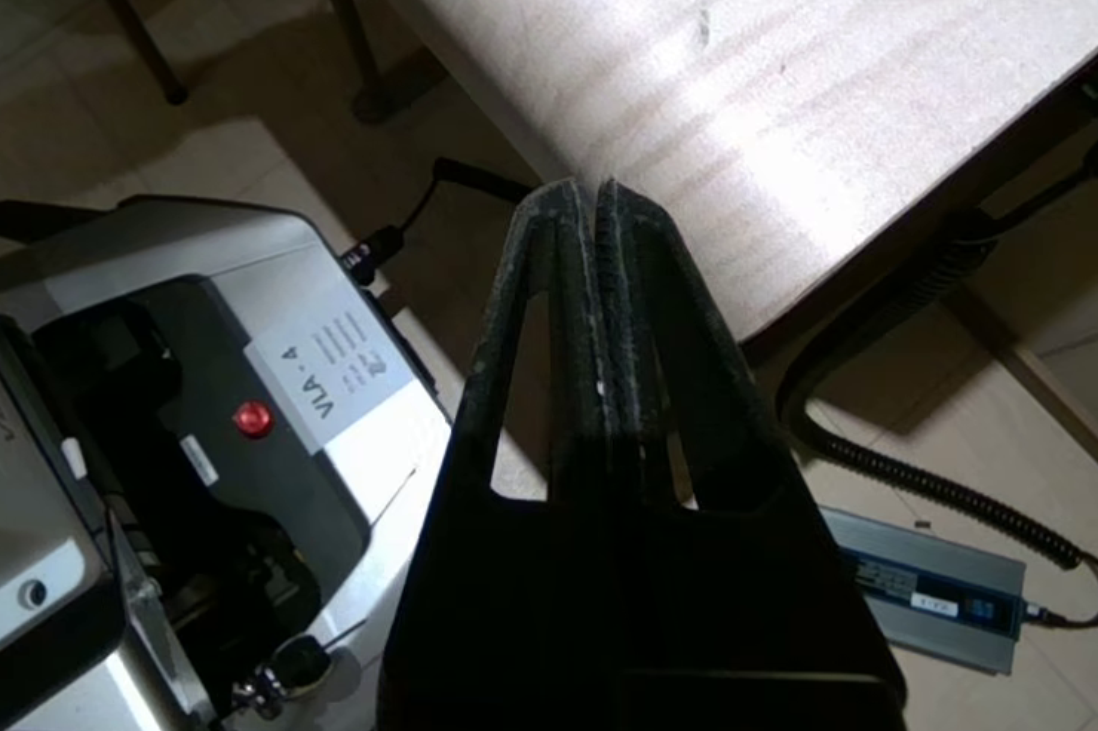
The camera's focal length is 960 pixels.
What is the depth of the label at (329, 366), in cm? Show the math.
True span ≈ 9.3 cm
Edges: (282, 397), (383, 332)
Span in pixels = √((383 − 282)² + (397 − 332)²) = 120 px
Distance = focal length × true span ÷ span in pixels = 960 × 9.3 ÷ 120 = 74.4 cm
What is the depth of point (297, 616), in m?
0.731
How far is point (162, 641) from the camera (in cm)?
41.4
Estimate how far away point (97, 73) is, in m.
1.113
